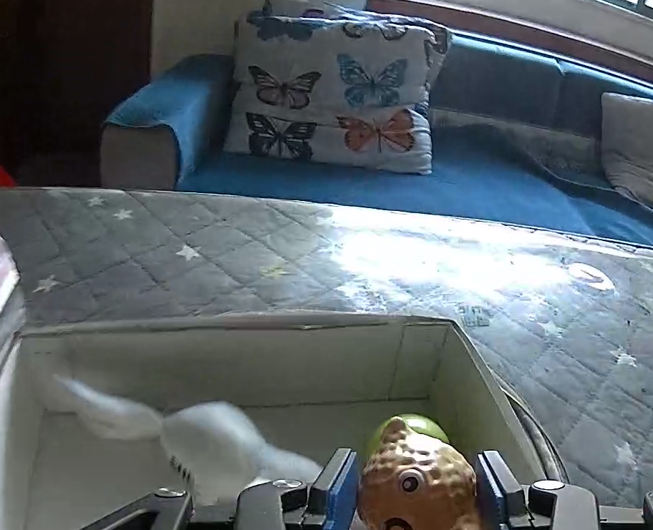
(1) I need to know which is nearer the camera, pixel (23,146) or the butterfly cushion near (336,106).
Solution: The butterfly cushion near (336,106) is closer.
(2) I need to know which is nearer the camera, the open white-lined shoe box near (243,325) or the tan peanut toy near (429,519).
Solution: The tan peanut toy is closer.
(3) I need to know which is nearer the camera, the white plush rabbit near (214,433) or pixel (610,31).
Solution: The white plush rabbit near (214,433) is closer.
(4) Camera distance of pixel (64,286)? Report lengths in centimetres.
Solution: Estimated at 43.3 centimetres.
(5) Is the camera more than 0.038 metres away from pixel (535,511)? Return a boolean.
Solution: True
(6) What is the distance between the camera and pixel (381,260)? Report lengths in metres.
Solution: About 0.501 metres.
